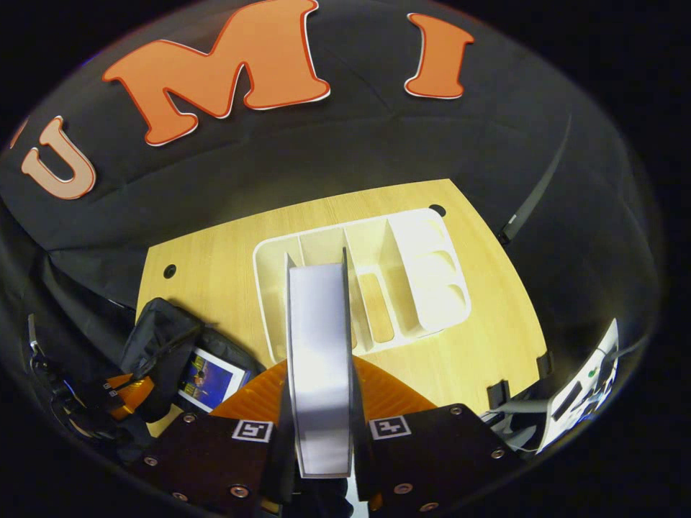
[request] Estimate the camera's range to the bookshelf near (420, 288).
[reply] 37.7 centimeters.
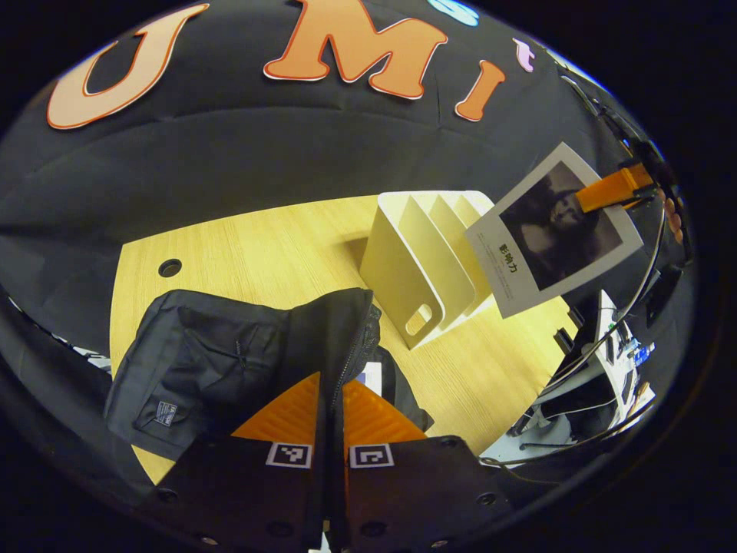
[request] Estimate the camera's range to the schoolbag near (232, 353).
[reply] 29.5 centimeters.
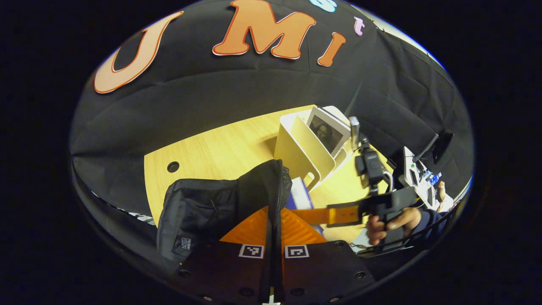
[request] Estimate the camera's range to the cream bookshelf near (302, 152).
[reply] 37.2 centimeters.
